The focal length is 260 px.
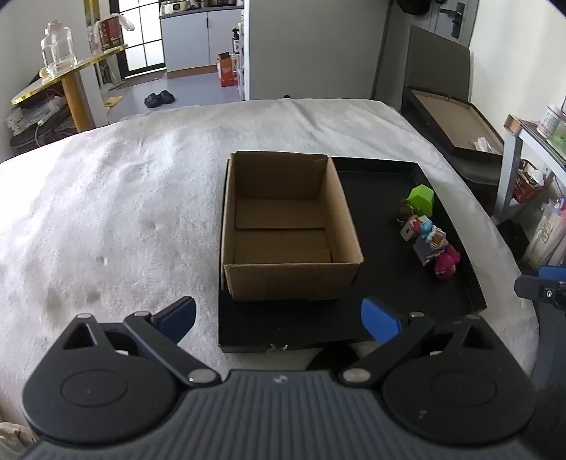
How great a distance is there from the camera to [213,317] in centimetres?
32.4

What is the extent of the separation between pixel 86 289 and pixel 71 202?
0.868ft

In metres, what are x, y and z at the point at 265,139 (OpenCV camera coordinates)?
(-0.033, -0.239, 0.628)

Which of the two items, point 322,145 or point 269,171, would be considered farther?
point 322,145

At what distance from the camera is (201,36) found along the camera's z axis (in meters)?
2.056

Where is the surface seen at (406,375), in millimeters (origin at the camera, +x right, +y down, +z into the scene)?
(33, 37, 55)

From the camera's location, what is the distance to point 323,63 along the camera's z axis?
4.912ft

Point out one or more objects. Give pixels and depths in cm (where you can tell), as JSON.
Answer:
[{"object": "glass jar", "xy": [58, 50]}, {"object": "grey block toy", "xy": [430, 248], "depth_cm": 37.2}, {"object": "cardboard tray", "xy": [456, 120], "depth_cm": 77.3}, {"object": "black tray", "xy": [386, 283], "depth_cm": 37.1}, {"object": "white fluffy cover", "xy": [106, 212], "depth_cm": 43.8}, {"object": "green cube-shaped toy", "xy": [422, 200], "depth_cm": 42.7}]

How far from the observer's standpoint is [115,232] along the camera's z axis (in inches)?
16.01

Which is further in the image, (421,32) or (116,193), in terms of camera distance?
(421,32)

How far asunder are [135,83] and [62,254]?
295.7cm

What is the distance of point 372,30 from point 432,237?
1.735 metres

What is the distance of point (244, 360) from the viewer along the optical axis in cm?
29.6

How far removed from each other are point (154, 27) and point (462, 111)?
3240mm

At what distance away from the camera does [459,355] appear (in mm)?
59

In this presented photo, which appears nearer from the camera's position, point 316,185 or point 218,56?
point 316,185

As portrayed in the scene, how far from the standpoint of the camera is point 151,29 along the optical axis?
213.7 centimetres

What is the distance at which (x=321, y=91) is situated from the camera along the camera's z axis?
5.480ft
